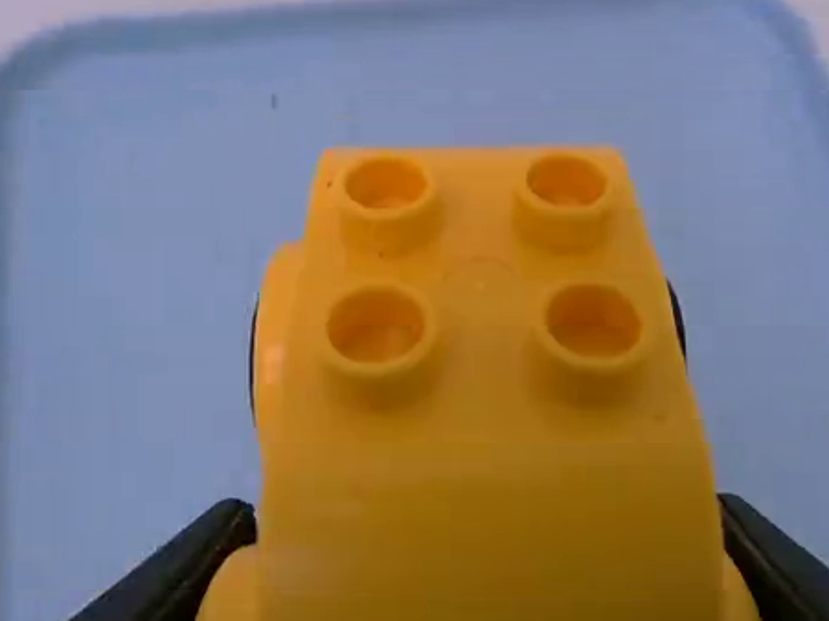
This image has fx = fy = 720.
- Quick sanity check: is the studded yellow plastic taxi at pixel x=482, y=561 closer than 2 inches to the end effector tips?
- yes
